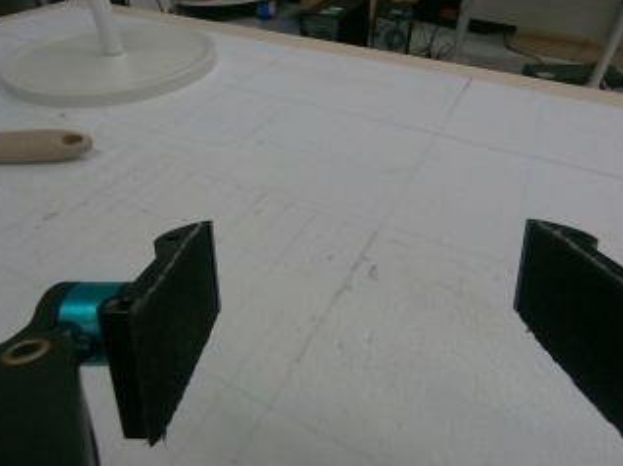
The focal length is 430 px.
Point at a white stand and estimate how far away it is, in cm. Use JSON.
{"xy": [108, 67], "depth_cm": 41.3}
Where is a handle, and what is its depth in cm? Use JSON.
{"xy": [28, 147], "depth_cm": 29.5}
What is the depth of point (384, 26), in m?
1.692
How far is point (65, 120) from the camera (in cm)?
35.4
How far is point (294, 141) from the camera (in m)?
0.330
